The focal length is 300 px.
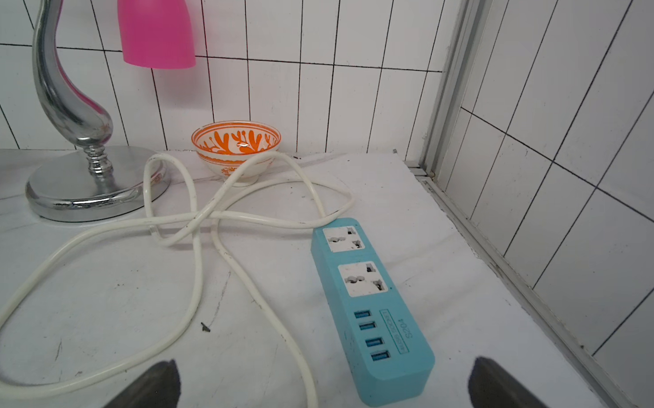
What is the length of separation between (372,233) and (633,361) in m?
0.239

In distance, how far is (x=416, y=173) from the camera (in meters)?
0.525

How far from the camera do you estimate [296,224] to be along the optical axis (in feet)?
0.920

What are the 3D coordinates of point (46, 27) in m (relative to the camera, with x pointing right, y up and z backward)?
(-0.264, 0.155, -0.277)

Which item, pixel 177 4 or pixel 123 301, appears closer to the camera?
pixel 123 301

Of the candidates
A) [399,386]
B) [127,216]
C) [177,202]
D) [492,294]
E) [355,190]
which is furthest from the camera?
[355,190]

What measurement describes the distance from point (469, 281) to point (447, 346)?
9.0 cm

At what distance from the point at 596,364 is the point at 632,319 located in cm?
5.5

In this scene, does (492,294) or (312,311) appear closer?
(312,311)

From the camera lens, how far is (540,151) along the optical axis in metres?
0.325

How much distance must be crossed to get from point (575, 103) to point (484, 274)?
17.5 cm

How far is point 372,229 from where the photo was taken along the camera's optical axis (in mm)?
358

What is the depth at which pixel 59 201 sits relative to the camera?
0.314 m

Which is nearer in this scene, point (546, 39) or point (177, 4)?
point (546, 39)

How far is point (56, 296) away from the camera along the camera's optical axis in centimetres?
24.3

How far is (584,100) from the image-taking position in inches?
10.98

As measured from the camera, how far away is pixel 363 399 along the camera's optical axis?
0.198 meters

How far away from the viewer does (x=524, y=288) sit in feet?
1.122

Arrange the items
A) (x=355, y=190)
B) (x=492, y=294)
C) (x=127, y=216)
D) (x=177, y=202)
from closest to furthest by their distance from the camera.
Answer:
(x=492, y=294) → (x=127, y=216) → (x=177, y=202) → (x=355, y=190)

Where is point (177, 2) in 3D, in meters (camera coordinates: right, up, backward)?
(-0.173, 0.217, -0.344)

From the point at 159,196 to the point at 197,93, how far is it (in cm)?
16.5

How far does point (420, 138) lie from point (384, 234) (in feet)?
0.799

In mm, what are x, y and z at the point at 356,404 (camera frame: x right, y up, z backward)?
(19, -125, -197)
